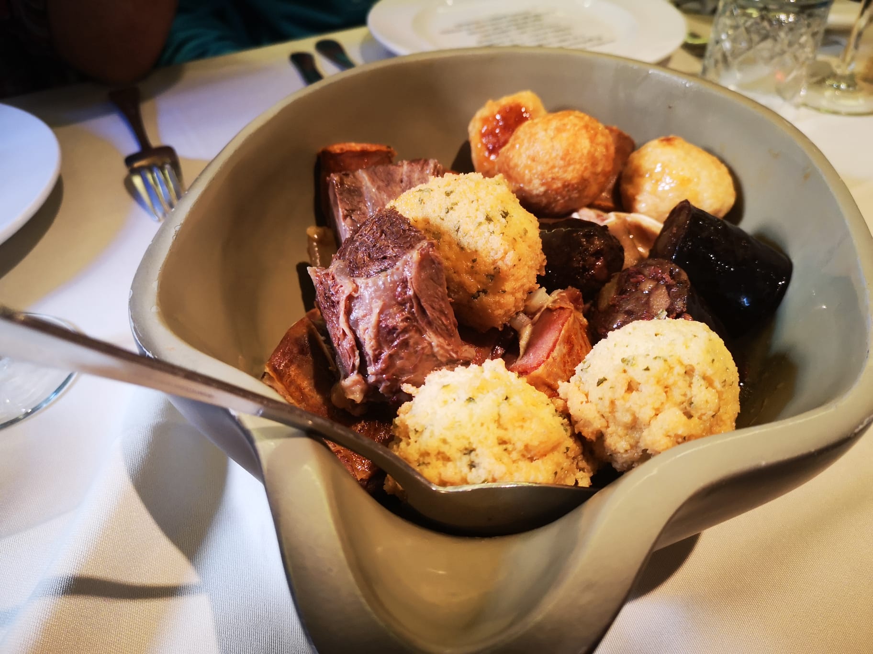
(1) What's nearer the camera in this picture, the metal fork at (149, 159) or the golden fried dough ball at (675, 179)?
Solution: The golden fried dough ball.
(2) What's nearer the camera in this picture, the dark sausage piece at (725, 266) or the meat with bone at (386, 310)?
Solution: The meat with bone.
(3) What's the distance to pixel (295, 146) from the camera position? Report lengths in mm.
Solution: 289 millimetres.
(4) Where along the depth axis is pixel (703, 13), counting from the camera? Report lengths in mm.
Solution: 519 millimetres.
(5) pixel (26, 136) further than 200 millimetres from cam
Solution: Yes.
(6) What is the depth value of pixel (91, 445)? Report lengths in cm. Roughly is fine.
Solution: 27 centimetres.
